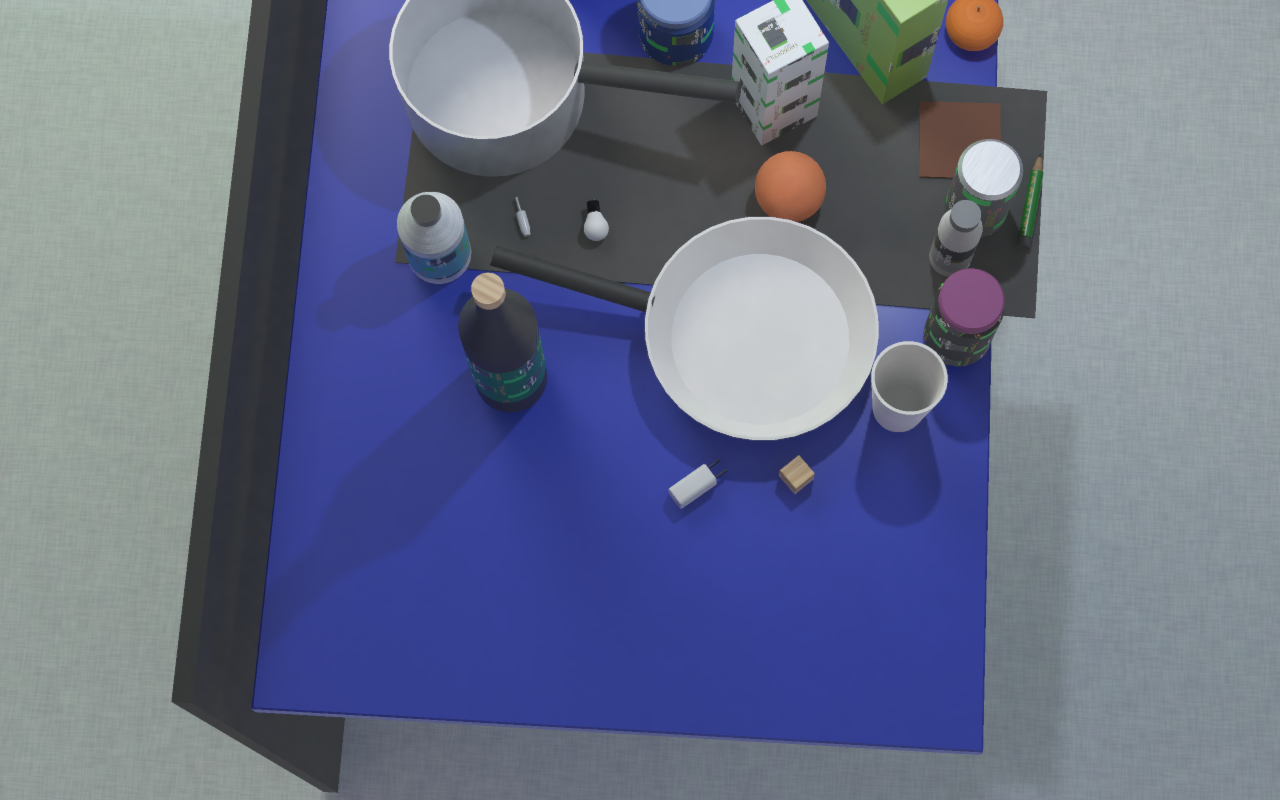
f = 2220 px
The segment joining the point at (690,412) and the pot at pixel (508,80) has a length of 0.43 m.
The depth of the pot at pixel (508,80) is 2.40 m.
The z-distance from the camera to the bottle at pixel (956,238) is 2.24 m.
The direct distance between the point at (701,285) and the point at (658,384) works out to 0.12 m.
